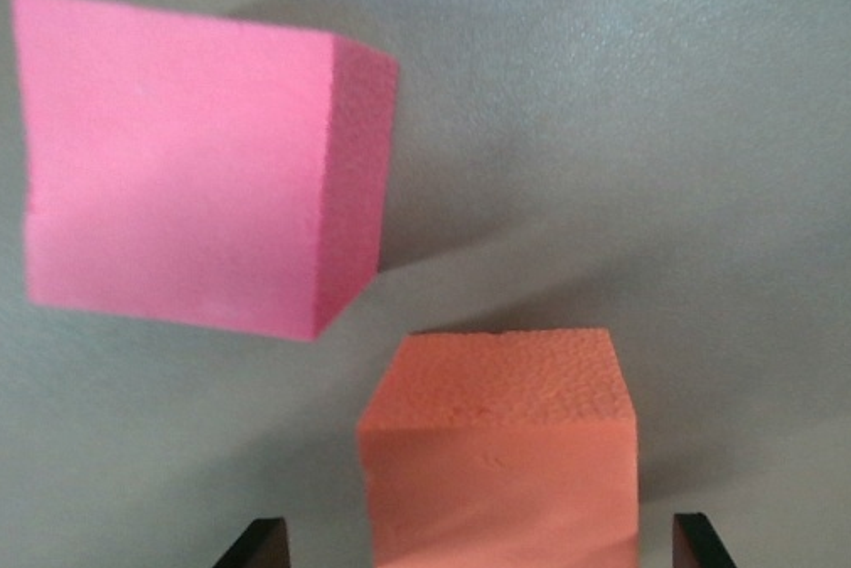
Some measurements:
With y growing downward, would a filter keeping objects whose y is greater than the y of the orange block at (499, 435) keep the pink block at (208, 152)? Answer in JSON. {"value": "no"}
If I nudge the pink block at (208, 152) horizontally to decrease its separation from the gripper, does it move left or right? Answer in JSON. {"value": "right"}
Asked to hand over the right-hand one of the two as seen in the picture, which would you give, the orange block at (499, 435) or the pink block at (208, 152)? Answer in JSON. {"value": "the orange block"}
